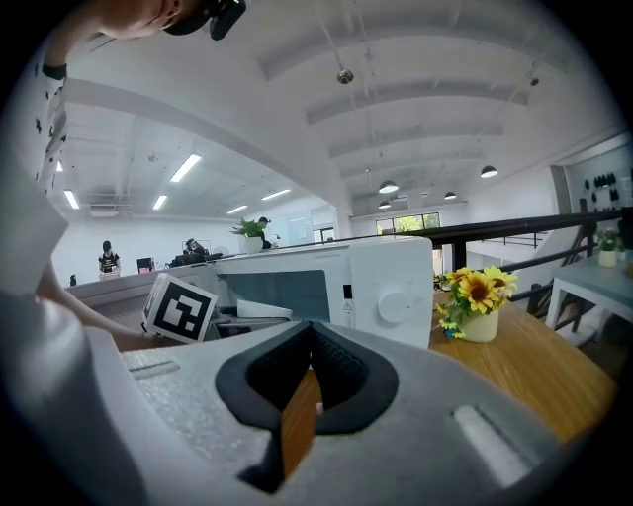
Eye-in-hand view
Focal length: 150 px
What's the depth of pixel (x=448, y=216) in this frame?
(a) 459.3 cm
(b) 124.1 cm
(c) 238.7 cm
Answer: (a) 459.3 cm
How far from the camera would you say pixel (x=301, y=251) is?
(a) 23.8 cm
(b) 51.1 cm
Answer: (a) 23.8 cm
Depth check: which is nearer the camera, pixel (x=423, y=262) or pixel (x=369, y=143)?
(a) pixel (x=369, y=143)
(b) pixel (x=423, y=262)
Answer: (b) pixel (x=423, y=262)
